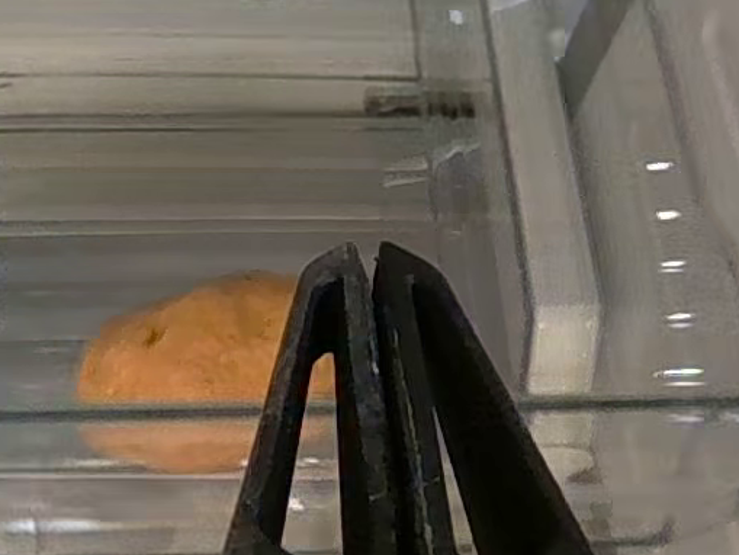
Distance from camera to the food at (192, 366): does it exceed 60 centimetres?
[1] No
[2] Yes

[1]

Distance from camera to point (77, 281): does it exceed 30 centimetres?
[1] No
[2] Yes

[2]

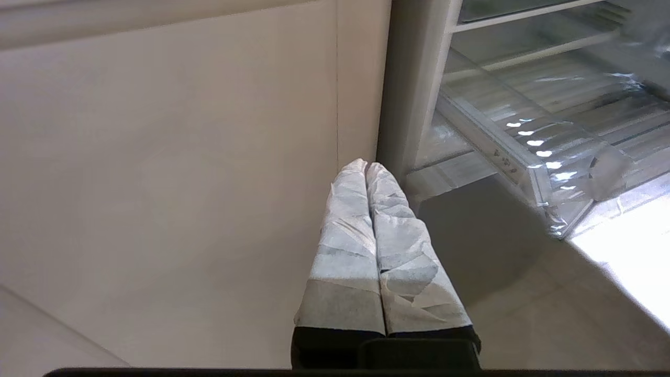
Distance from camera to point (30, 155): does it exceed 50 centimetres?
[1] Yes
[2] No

[2]

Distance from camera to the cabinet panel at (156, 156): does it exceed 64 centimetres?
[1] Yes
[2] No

[2]

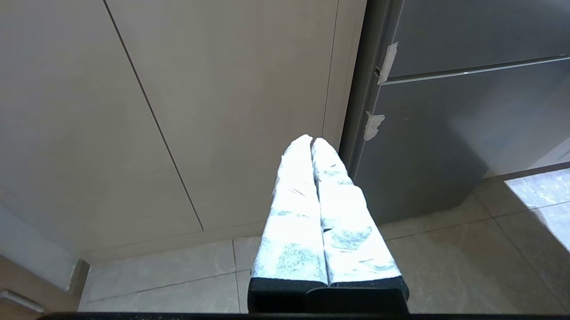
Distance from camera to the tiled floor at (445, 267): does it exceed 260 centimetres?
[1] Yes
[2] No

[2]

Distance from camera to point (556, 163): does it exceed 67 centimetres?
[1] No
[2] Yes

[2]

